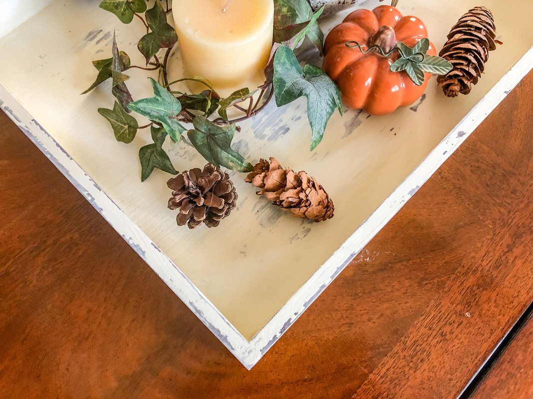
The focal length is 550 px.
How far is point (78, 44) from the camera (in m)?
0.45
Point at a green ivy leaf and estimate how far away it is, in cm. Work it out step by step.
Position in the image: (308, 88)
Opposite edges: (277, 51), (328, 120)
Span in pixels = √((328 − 277)² + (120 − 51)²) = 86 px
Actual span ≈ 5.9 cm
Distance = focal length × actual span ÷ span in pixels = 550 × 5.9 ÷ 86 = 37.7 cm
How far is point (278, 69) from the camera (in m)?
0.36
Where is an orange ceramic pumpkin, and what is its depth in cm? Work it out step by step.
Position in the image: (371, 65)
Opposite edges: (372, 113), (374, 8)
Span in pixels = √((374 − 372)² + (113 − 8)²) = 105 px
Actual span ≈ 7.9 cm
Distance = focal length × actual span ÷ span in pixels = 550 × 7.9 ÷ 105 = 41.4 cm
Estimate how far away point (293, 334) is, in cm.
44.2
